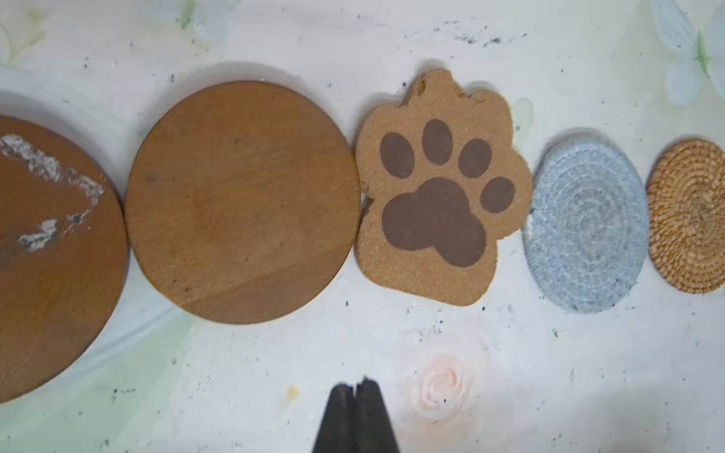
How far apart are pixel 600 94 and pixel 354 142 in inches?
7.28

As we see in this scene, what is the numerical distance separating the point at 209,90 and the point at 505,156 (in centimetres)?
17.4

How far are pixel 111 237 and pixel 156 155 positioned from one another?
0.124 feet

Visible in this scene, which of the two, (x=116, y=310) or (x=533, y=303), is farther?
(x=533, y=303)

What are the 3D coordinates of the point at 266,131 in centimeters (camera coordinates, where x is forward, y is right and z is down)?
(20.7, -4.7, -4.4)

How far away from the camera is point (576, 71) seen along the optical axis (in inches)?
11.22

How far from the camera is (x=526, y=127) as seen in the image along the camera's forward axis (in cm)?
27.4

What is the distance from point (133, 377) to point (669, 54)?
15.59 inches

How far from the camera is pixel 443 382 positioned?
268mm

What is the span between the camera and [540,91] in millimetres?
276

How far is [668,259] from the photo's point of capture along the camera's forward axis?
0.32 meters

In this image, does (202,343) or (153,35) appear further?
(202,343)

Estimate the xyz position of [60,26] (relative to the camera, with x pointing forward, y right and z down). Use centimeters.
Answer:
(18.2, -13.4, -8.4)

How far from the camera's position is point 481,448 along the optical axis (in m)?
0.28

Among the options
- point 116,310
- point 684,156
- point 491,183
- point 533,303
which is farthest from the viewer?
point 684,156

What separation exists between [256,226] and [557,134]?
7.94 inches

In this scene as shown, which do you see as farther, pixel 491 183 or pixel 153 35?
pixel 491 183

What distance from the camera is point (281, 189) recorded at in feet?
0.70

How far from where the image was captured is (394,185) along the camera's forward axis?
9.43 inches

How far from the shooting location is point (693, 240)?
0.33 meters

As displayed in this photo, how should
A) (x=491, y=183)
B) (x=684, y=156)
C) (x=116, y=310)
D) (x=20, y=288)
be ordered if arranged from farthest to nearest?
(x=684, y=156)
(x=491, y=183)
(x=116, y=310)
(x=20, y=288)

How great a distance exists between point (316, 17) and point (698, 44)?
0.30 m

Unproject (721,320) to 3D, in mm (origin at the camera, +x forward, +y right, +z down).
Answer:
(353, 277, 65)
